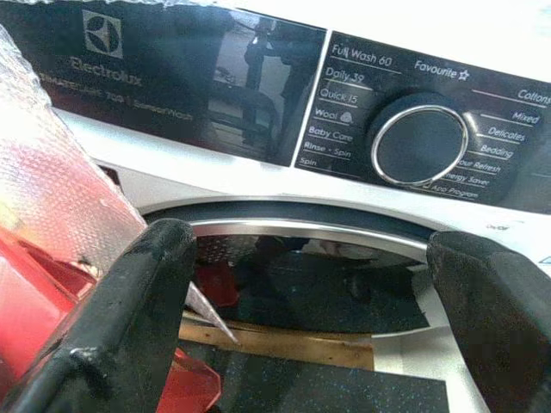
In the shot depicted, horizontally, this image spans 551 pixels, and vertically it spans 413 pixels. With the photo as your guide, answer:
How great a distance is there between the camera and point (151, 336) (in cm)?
6.8

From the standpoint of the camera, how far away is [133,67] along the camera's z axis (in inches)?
7.38

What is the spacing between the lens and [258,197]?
9.84 inches

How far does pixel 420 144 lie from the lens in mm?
186

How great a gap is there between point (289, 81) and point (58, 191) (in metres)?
0.141

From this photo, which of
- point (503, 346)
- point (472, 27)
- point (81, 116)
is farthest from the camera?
point (81, 116)

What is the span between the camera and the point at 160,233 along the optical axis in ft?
0.270

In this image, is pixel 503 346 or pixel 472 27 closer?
pixel 503 346

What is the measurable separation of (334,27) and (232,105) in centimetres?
6.8

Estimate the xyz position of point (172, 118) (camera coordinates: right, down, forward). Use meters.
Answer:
(-0.063, -0.053, 0.206)

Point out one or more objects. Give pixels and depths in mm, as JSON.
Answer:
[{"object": "round programme dial", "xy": [419, 140], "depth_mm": 185}]

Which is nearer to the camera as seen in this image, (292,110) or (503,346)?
(503,346)

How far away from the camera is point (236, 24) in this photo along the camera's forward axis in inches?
6.65

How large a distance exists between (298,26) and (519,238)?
0.727 ft

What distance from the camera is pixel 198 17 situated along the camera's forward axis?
168 mm

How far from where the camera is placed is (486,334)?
0.073m

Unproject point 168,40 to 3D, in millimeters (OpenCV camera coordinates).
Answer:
(-57, -86, 176)
